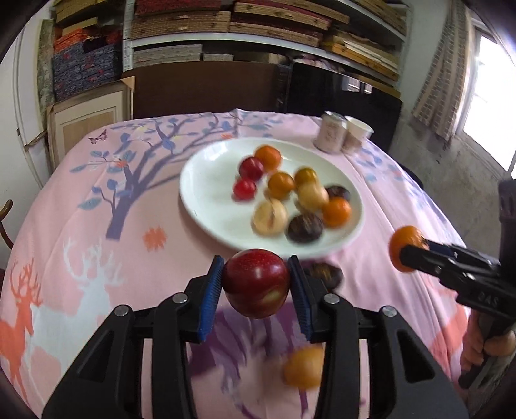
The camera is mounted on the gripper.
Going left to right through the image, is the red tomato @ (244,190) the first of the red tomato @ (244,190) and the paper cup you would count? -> yes
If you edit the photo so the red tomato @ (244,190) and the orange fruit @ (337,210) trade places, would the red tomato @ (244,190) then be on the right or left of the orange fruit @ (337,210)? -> right
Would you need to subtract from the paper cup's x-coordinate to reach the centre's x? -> yes
